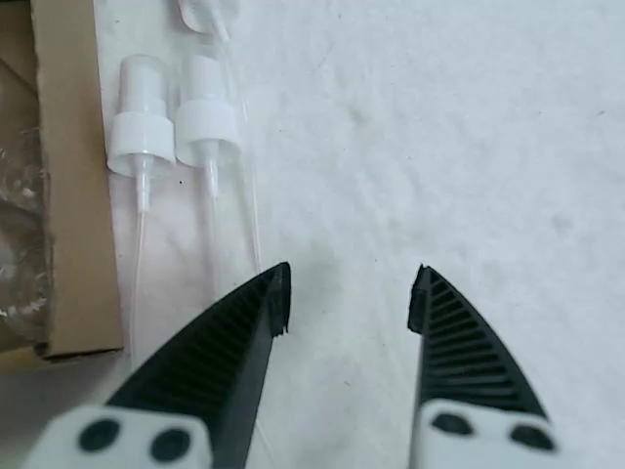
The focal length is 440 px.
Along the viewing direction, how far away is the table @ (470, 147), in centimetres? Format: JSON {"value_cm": 18.2}
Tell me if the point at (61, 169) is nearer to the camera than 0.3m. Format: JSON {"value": true}
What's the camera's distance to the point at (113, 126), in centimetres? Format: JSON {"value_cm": 16.4}
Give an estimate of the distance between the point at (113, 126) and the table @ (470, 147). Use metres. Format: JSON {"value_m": 0.140}
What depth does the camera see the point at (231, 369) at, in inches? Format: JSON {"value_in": 3.7}
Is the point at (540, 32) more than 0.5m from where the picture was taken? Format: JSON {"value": false}
